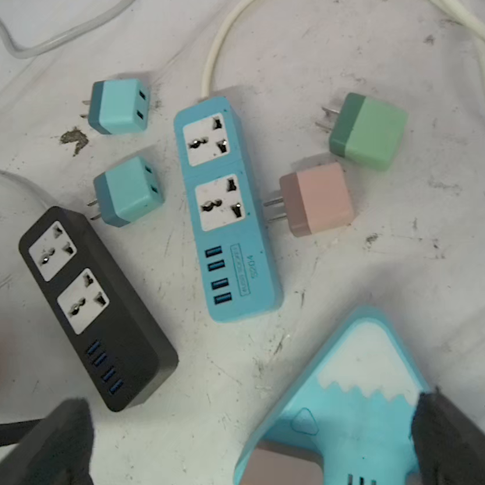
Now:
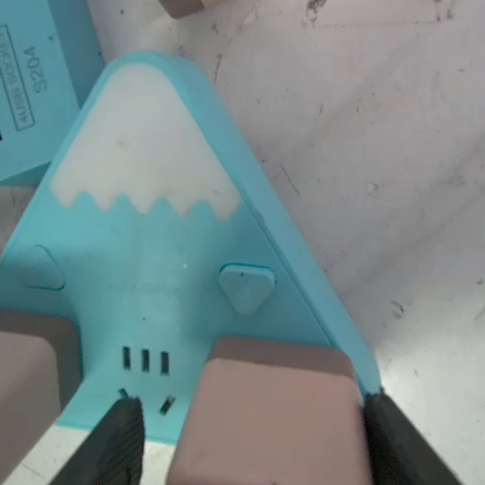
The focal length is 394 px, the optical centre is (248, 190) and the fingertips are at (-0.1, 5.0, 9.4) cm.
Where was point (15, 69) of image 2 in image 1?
[241, 265]
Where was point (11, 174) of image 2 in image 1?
[234, 319]
